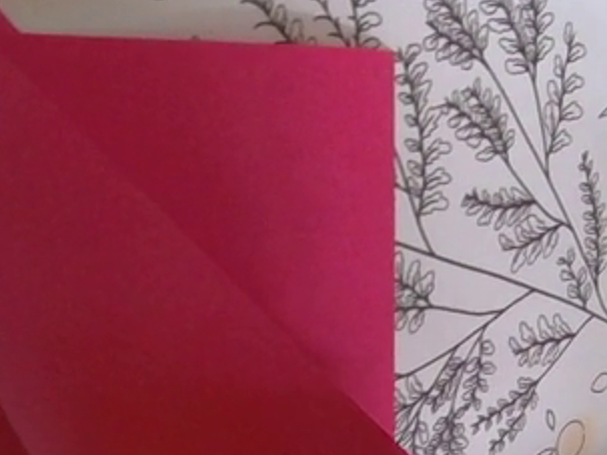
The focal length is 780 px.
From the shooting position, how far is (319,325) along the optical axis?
107 millimetres

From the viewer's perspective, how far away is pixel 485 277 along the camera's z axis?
133mm

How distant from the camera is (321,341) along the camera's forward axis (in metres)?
0.11

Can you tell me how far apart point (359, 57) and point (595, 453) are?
10.5 centimetres

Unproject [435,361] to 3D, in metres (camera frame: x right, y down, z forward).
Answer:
(0.022, 0.023, 0.129)

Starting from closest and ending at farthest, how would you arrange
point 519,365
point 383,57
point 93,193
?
1. point 93,193
2. point 383,57
3. point 519,365

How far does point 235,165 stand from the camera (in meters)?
0.10

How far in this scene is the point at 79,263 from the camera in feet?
0.28

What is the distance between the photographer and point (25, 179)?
83 millimetres

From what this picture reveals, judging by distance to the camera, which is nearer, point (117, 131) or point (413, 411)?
point (117, 131)

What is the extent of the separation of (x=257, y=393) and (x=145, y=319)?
1.6 centimetres

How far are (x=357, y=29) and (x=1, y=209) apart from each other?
2.16 inches

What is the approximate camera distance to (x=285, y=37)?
10.5cm

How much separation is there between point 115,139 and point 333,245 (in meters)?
0.03

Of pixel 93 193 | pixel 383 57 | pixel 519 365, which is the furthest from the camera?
pixel 519 365

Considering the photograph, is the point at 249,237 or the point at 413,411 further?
the point at 413,411

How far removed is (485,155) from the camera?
5.07 inches

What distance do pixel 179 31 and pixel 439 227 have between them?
5.2 centimetres

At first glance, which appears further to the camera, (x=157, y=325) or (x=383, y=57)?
(x=383, y=57)

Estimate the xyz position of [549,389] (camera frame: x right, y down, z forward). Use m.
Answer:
(0.048, 0.032, 0.148)

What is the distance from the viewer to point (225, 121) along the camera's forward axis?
0.10 meters

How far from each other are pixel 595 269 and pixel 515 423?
34mm

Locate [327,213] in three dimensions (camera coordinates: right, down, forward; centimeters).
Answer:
(0.3, -0.2, 10.7)
